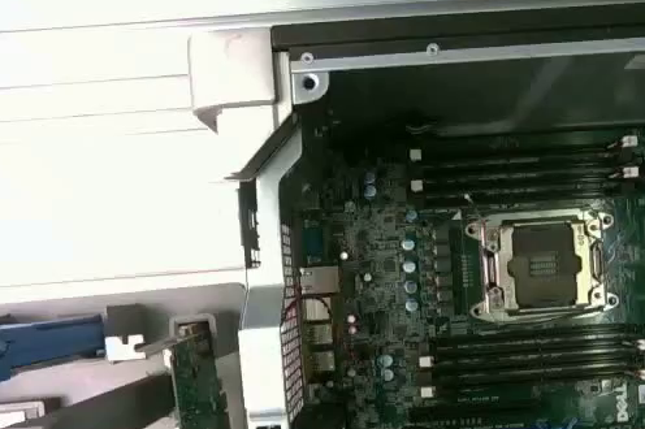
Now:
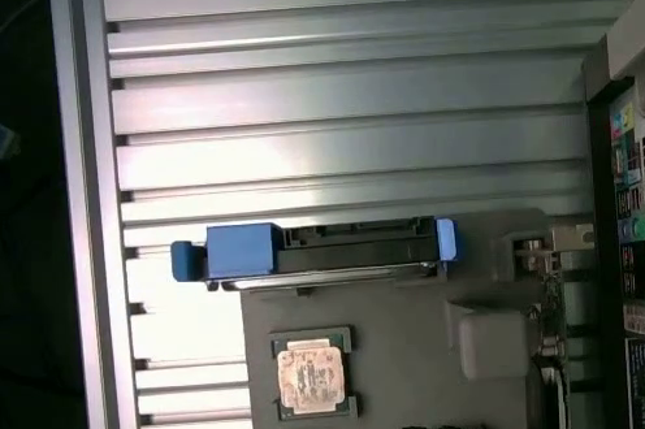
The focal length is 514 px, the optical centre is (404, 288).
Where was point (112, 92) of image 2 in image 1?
out of view
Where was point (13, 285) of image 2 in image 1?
out of view
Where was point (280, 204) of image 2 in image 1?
out of view
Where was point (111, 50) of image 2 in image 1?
out of view
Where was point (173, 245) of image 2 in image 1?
out of view
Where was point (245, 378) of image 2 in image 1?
out of view
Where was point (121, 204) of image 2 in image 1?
out of view
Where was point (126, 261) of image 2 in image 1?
out of view
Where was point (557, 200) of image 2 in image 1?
hidden
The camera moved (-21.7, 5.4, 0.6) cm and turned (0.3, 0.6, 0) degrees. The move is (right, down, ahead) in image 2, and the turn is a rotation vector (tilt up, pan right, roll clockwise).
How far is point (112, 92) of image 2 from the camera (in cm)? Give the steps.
In image 1: out of view, so can't triangulate
Depth by eye ≈ 36.0 cm
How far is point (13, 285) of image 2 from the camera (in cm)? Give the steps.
In image 1: out of view, so can't triangulate
Depth by eye ≈ 116.0 cm
